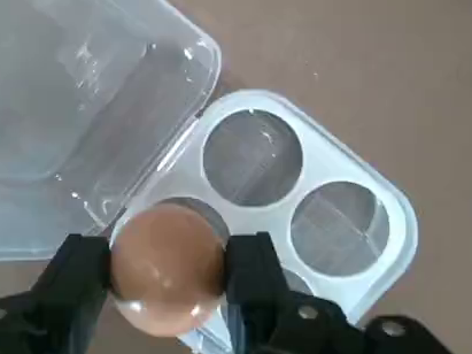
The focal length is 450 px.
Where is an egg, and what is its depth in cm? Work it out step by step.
Location: (164, 270)
Edge pixels: (167, 204), (167, 337)
Span in the image = 337 - 204 = 133 px
Real span ≈ 3.9 cm
Depth = focal length * real span / span in the image = 450 * 3.9 / 133 = 13.2 cm
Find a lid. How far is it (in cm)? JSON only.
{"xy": [23, 94], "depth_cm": 14.9}
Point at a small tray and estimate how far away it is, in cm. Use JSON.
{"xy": [388, 210], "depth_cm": 18.0}
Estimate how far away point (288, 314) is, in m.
0.097
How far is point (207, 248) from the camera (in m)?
0.132
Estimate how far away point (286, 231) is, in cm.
18.4
